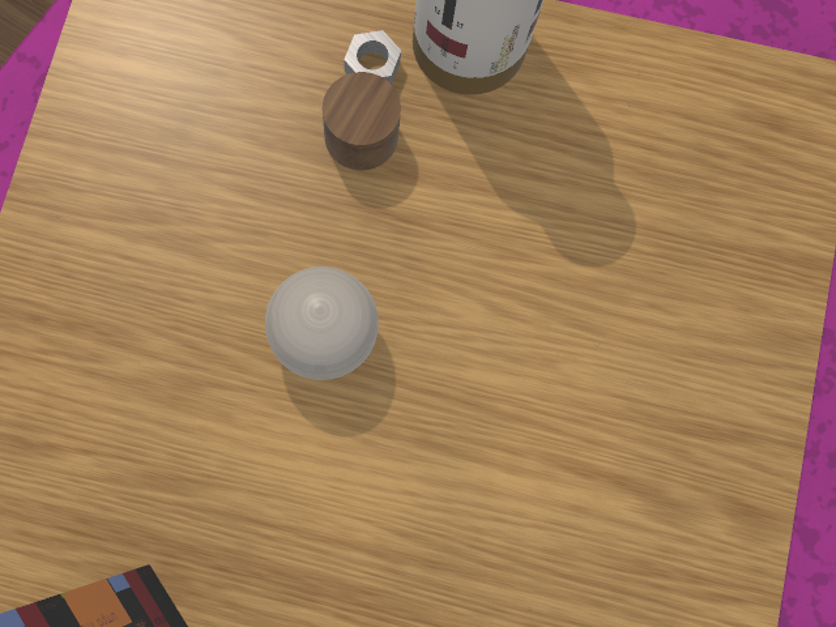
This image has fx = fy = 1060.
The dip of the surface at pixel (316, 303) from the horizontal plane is 8°.
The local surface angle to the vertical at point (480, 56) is 0°.
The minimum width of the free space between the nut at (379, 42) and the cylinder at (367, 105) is 4 mm.
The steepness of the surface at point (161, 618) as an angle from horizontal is 78°.
